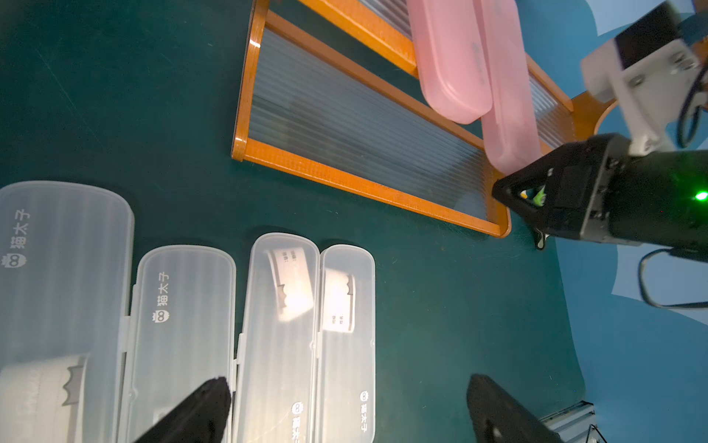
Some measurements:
(1) Side of the pink pencil case at x=453, y=76 with respect to the end effector: left or right?
[A] right
[B] left
Solution: A
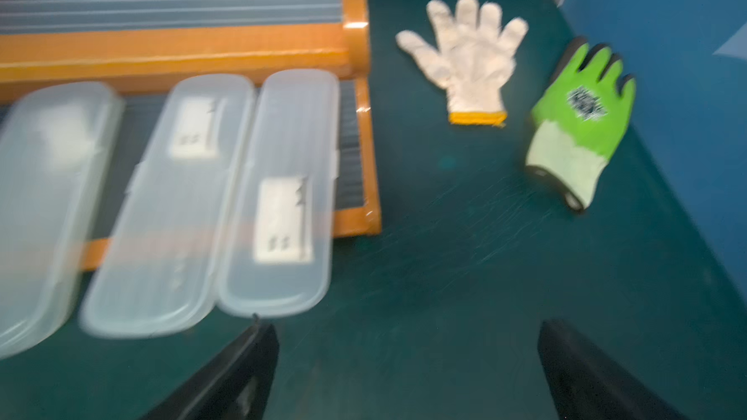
(2) Side of the green glove at x=582, y=112 with respect to the end effector: left or right?
[A] left
[B] right
Solution: B
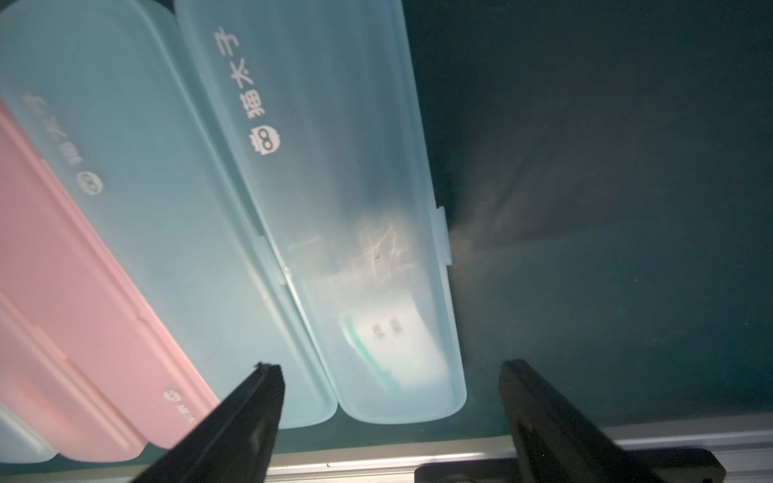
(3) Side of the pink pencil case at x=65, y=284 with respect to the end effector: left or right?
[A] right
[B] left
Solution: B
